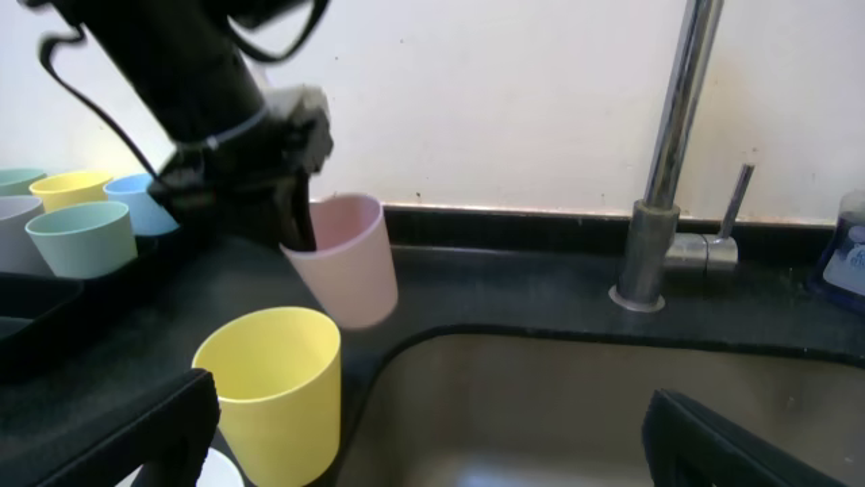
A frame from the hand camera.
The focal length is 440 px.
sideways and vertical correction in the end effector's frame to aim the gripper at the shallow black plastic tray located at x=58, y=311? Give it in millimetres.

left by 297 millimetres / down by 135 millimetres

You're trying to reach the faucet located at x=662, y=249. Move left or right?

right

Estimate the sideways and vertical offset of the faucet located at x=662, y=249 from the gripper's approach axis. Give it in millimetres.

right by 193 millimetres / down by 106 millimetres

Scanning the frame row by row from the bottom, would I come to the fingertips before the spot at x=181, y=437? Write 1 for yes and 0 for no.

0

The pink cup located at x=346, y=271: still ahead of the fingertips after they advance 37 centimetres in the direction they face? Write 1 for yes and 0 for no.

0

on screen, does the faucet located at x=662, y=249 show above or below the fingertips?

above

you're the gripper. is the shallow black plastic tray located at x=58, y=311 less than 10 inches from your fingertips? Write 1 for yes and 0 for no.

0

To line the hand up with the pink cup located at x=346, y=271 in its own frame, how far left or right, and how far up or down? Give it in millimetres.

left by 59 millimetres / down by 78 millimetres

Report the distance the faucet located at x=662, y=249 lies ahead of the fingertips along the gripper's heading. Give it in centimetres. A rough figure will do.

26 centimetres

